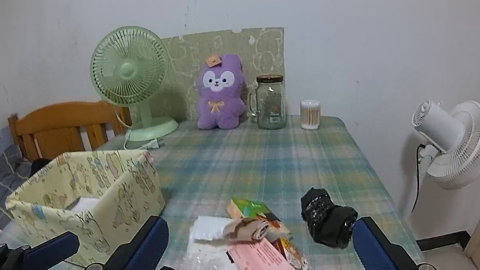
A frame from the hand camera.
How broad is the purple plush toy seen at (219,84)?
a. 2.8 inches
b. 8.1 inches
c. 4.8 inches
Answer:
c.
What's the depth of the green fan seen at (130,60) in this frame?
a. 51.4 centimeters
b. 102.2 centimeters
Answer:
a.
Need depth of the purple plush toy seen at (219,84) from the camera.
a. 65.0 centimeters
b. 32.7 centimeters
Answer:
a.
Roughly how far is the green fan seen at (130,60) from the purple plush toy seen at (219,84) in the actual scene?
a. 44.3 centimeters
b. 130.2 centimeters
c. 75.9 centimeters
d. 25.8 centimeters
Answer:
d.
